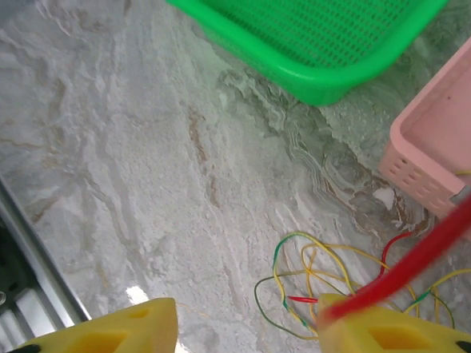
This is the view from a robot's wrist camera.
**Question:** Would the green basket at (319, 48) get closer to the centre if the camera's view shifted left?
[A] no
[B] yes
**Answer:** A

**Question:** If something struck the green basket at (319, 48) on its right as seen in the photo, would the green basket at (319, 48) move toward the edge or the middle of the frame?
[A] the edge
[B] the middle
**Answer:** B

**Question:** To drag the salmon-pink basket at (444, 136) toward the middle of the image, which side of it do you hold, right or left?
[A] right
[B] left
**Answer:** B

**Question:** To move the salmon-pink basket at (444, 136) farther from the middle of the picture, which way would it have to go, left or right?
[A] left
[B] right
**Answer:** B

